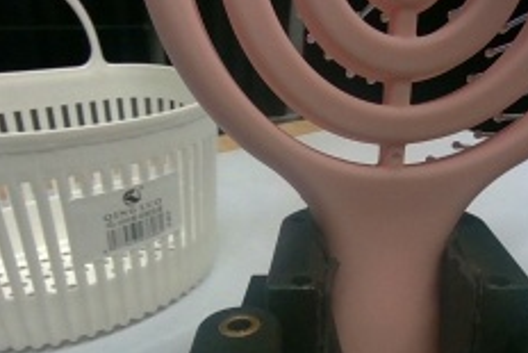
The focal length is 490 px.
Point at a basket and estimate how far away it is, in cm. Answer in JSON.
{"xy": [33, 174], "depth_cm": 17.9}
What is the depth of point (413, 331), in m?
0.094
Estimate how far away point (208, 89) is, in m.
0.076
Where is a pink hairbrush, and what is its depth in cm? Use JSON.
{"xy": [388, 206], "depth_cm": 8.7}
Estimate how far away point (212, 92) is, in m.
0.076
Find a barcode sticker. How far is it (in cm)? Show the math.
Position in the image: (121, 217)
Opposite edges: (69, 233), (175, 206)
Size in the image = √((175 - 69)² + (233 - 206)²) = 109 px
Actual size ≈ 4.7 cm
Depth = focal length × actual size / size in the image = 490 × 4.7 / 109 = 21.1 cm
